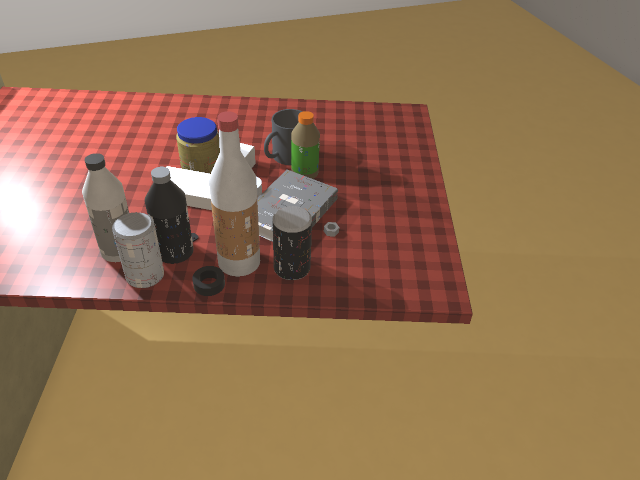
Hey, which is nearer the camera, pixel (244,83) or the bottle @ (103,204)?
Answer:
bottle @ (103,204)
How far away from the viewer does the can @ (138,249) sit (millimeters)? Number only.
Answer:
955
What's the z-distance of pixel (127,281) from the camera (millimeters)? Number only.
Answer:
1019
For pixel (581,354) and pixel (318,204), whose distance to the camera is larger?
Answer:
pixel (581,354)
